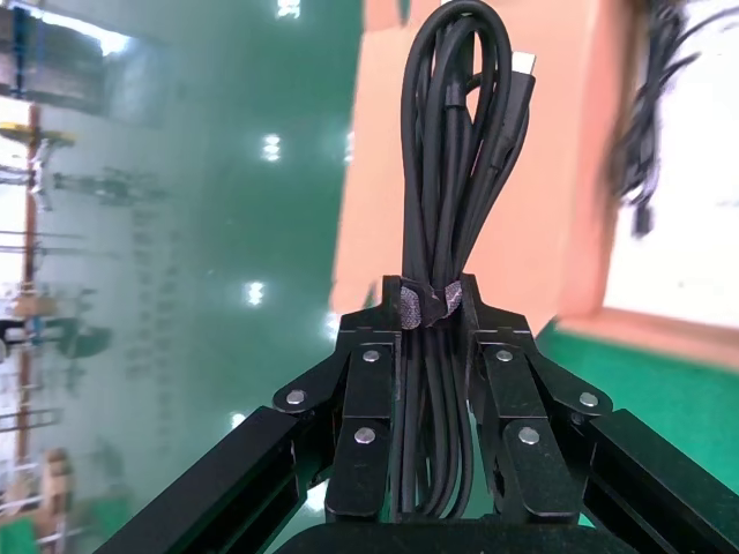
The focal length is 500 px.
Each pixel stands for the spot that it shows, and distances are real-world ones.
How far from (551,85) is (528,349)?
263mm

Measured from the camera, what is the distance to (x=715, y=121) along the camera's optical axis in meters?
0.287

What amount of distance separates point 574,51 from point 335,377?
0.974ft

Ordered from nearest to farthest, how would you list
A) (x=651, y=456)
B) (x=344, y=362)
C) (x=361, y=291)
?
1. (x=651, y=456)
2. (x=344, y=362)
3. (x=361, y=291)

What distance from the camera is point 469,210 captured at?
14.9 centimetres

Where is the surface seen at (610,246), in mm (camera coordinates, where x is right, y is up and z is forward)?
(165, 21, 334)

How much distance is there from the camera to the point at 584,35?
311mm

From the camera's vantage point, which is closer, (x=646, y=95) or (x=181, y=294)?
(x=646, y=95)

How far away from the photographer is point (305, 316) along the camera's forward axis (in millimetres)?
557

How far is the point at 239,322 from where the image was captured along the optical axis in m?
0.672

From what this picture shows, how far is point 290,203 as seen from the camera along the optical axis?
0.583m

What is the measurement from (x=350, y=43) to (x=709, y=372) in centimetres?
43.3

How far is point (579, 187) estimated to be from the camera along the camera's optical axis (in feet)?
1.047

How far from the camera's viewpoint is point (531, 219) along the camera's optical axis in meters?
0.340

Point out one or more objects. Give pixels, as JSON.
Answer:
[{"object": "looped black data cable", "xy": [454, 174]}]

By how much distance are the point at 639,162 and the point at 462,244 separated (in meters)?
0.235

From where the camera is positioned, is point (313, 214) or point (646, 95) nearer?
point (646, 95)

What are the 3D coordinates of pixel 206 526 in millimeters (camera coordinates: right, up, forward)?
(-26, -40, 82)
